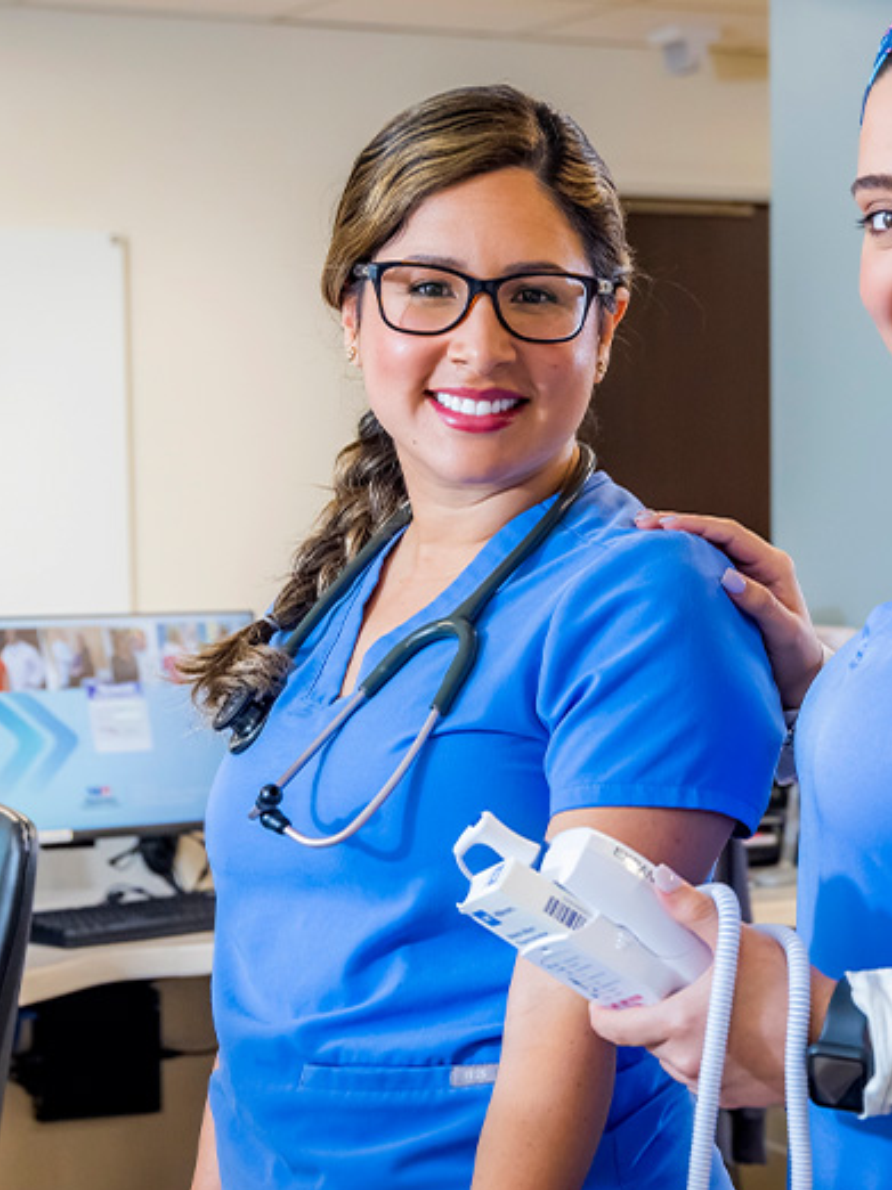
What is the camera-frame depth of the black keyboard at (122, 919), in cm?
297.5
